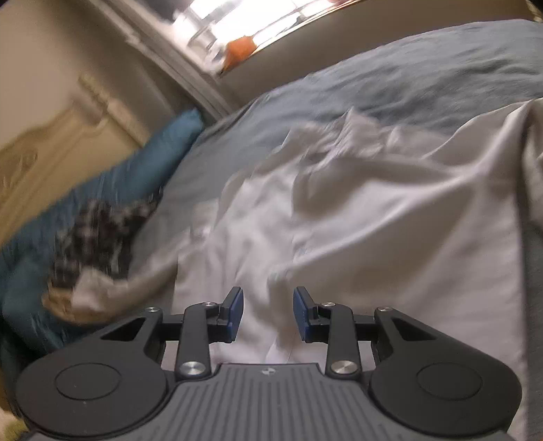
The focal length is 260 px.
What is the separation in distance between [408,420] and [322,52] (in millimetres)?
1553

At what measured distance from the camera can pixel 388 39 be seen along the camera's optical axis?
39.70 inches

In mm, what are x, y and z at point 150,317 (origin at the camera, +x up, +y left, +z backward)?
(-34, 42, -80)

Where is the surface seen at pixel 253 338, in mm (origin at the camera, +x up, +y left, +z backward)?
(-125, 19, -257)

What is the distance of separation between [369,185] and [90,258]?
0.681 meters

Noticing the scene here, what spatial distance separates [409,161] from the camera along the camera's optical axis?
25.6cm

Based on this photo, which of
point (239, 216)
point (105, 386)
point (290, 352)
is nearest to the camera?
point (105, 386)

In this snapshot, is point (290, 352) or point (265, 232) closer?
point (290, 352)

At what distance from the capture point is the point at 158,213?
0.732 meters

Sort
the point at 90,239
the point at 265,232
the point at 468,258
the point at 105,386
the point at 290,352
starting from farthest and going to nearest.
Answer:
the point at 90,239 > the point at 265,232 > the point at 290,352 > the point at 468,258 > the point at 105,386

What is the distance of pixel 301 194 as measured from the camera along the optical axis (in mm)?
337

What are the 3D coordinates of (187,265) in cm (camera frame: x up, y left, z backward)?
(-7.0, 13.3, -39.7)

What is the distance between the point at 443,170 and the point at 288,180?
0.235 meters

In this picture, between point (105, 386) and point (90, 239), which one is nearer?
point (105, 386)

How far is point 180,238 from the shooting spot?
20.49 inches

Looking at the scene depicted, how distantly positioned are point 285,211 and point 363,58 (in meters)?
0.587

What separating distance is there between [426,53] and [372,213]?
1.630 ft

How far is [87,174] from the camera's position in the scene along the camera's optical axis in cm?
111.7

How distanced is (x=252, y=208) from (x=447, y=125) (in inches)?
12.55

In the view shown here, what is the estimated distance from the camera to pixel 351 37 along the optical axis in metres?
1.088

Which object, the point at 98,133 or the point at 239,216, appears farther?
the point at 98,133

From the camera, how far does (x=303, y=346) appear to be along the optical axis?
0.219 metres

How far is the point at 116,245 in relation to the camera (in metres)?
0.661
